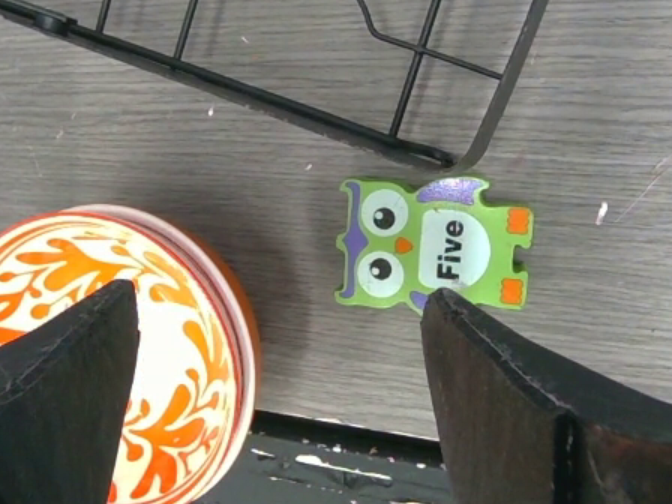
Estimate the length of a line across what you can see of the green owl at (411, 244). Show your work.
True size ≈ 6.8 cm
Endpoints: (338, 244), (530, 244)
Size in the image = 530 − 338 = 192 px
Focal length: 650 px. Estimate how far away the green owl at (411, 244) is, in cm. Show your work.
Depth = focal length × true size ÷ size in the image = 650 × 6.8 ÷ 192 = 23.0 cm
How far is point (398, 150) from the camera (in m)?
0.251
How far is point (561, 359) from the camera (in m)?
0.100
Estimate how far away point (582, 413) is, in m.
0.076
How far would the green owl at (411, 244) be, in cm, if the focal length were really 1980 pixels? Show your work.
Depth = focal length × true size ÷ size in the image = 1980 × 6.8 ÷ 192 = 70.1 cm
